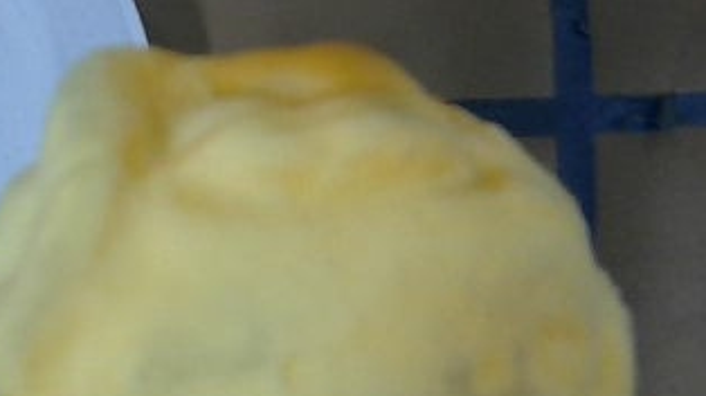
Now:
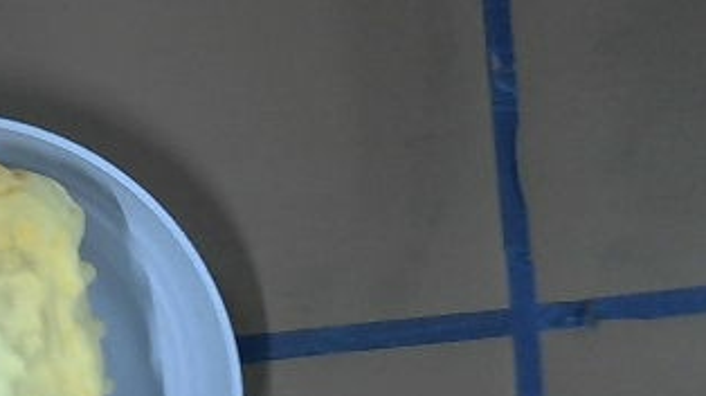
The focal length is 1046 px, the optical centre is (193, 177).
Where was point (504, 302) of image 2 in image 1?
[548, 88]
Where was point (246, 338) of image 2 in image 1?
hidden
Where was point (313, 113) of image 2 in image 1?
out of view
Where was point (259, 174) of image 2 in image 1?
out of view
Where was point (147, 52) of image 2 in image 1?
out of view
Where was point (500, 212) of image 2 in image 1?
out of view
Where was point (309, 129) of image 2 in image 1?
out of view
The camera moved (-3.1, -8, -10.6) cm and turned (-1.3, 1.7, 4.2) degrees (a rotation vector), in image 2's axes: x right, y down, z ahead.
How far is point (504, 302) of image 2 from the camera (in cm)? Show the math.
In image 1: (548, 88)
Lens distortion: small
Without the rotation = (548, 88) rotated by (1.3, -1.7, -4.2) degrees = (506, 41)
Parallax in y = 41 - 302 = -261 px
Pixels from centre = 41 - 177 = -136 px
Depth = (focal length * move down - pixels from centre * move ahead) / parallax = (1046 * (-8) - (-136) * (-10.6)) / (-261) = (-8368 - 1441.6) / (-261) = -9809.6 / (-261) = 37.6 cm
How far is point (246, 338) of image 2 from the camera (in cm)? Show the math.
In image 1: hidden, so can't triangulate
Estimated depth ≈ 37.3 cm
